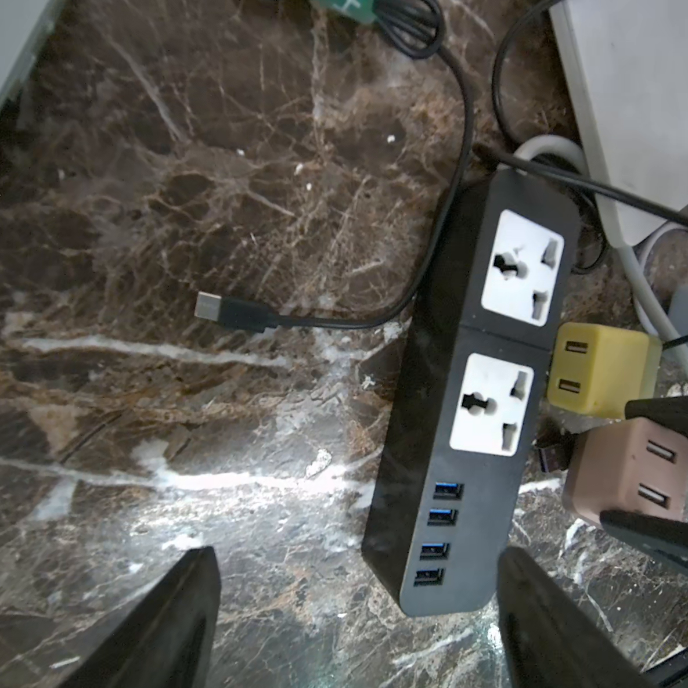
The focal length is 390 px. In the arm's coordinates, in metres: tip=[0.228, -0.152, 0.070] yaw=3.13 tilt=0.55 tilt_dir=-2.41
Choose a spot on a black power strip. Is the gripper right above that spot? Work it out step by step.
Black power strip: at (479, 530)
Where the gripper would land: (288, 471)
Error right in the image ≈ 0.067 m
Error up in the image ≈ -0.022 m
Image right, in the arm's axes = (cos(yaw), sin(yaw)) = (cos(3.13), sin(3.13)) = (-1.000, 0.012)
Image up, in the arm's axes = (-sin(yaw), cos(yaw)) = (-0.012, -1.000)
Move = error right × image right + error up × image up = 0.067 × (-1.000, 0.012) + (-0.022) × (-0.012, -1.000) = (-0.067, 0.023) m
Goal = tip + move = (0.228, -0.152) + (-0.067, 0.023) = (0.161, -0.129) m
Distance to move = √((-0.067)² + 0.023²) = 0.071 m
Lined up (within 0.02 m)? 0.071 ≥ 0.02, so no
